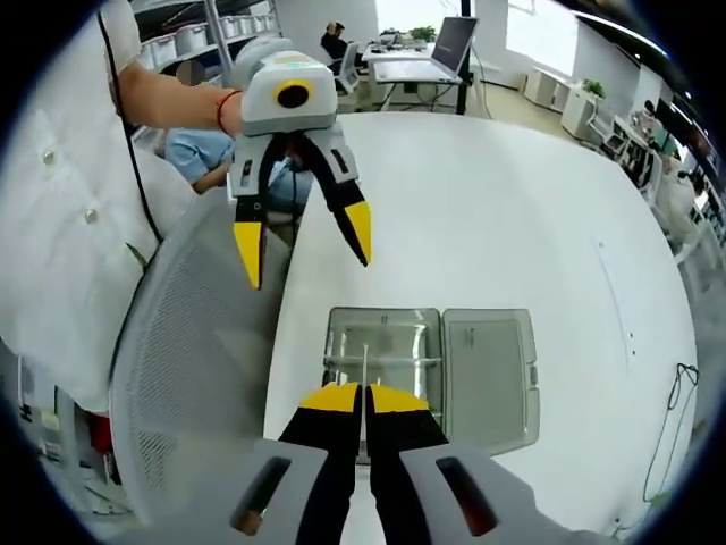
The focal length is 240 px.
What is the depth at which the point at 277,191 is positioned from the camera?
81.2 cm

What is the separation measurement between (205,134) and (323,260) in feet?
2.64

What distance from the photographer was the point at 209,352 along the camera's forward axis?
0.23 m

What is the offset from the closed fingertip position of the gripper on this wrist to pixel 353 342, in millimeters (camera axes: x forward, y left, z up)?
(140, 16, -12)

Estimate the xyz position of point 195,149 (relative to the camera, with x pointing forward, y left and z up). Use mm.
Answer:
(626, 619, 471)

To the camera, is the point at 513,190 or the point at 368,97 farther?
the point at 368,97

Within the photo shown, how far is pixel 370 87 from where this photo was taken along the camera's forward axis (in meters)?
2.18

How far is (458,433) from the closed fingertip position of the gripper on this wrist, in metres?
0.14

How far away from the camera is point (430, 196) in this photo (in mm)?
378

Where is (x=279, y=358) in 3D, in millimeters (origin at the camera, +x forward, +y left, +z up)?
(265, 102, -98)

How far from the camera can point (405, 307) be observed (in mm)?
286

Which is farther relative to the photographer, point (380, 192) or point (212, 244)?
point (380, 192)

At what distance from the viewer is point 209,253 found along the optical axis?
24.1cm

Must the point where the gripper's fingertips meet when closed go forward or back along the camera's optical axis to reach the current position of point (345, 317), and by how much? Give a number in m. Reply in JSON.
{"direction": "forward", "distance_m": 0.120}

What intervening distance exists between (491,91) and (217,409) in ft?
15.46

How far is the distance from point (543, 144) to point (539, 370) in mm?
655

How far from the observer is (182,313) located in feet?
0.69

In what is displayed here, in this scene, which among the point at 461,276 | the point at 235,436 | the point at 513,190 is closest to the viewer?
the point at 235,436

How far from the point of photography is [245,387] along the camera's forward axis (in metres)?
0.25

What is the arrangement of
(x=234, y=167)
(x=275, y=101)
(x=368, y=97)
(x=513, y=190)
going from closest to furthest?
1. (x=275, y=101)
2. (x=234, y=167)
3. (x=513, y=190)
4. (x=368, y=97)

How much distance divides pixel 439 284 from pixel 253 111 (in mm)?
275

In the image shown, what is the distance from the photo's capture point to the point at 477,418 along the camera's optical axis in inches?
7.55

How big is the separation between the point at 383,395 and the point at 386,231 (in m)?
0.28

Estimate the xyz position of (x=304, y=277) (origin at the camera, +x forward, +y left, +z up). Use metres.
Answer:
(0.319, 0.081, 0.000)

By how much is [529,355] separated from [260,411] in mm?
326

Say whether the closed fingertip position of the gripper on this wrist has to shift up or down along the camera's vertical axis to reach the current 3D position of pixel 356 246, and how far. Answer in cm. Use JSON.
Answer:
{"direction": "up", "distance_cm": 8.5}

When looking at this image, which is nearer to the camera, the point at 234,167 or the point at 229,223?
the point at 234,167
